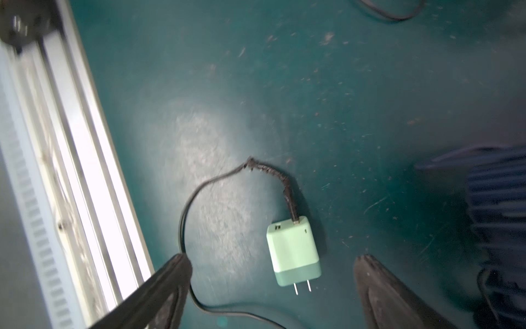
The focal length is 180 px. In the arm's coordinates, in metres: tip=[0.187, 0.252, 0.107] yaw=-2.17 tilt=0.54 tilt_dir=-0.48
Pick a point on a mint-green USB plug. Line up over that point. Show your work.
Mint-green USB plug: at (293, 249)
Going straight down, the gripper lands at: (275, 222)
Error right in the image ≈ 0.017 m
Error up in the image ≈ -0.018 m
Image right, in the arm's axes = (cos(yaw), sin(yaw)) = (cos(-2.17), sin(-2.17)) = (-0.564, -0.826)
Image up, in the arm's axes = (-sin(yaw), cos(yaw)) = (0.826, -0.564)
Move = error right × image right + error up × image up = 0.017 × (-0.564, -0.826) + (-0.018) × (0.826, -0.564) = (-0.024, -0.004) m
Goal = tip + move = (0.187, 0.252) + (-0.024, -0.004) = (0.163, 0.248) m
Distance to move = √((-0.024)² + (-0.004)²) = 0.024 m
Lined up already (within 0.02 m)? 0.024 ≥ 0.02, so no
